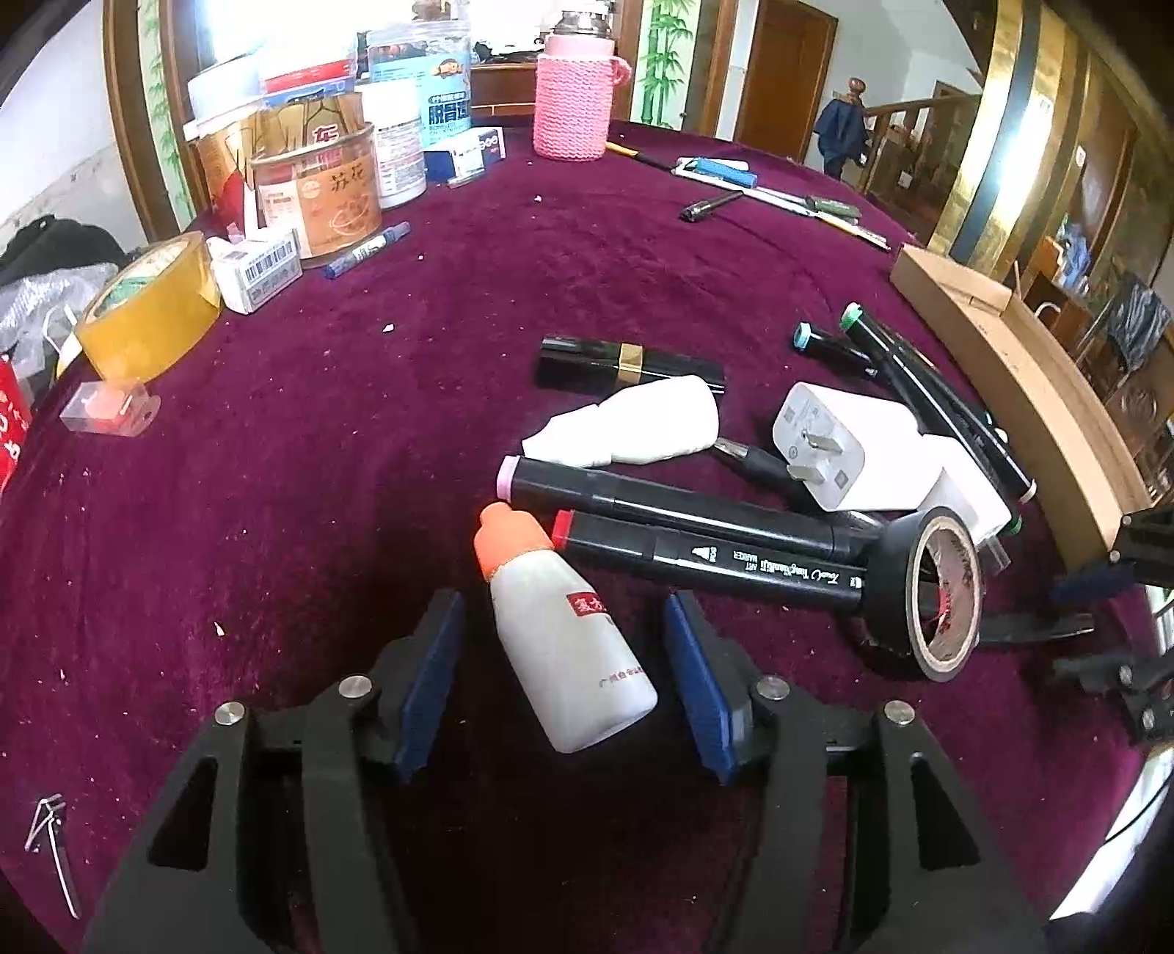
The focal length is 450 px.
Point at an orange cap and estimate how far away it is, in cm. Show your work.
Position in the image: (507, 534)
Endpoints: (475, 549), (536, 520)
Apparent size = √((536 - 475)² + (549 - 520)²) = 68 px
True size ≈ 1.8 cm
Depth = focal length × true size / apparent size = 450 × 1.8 / 68 = 11.9 cm
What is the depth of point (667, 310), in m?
0.22
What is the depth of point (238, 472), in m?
0.14
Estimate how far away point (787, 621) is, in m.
0.12
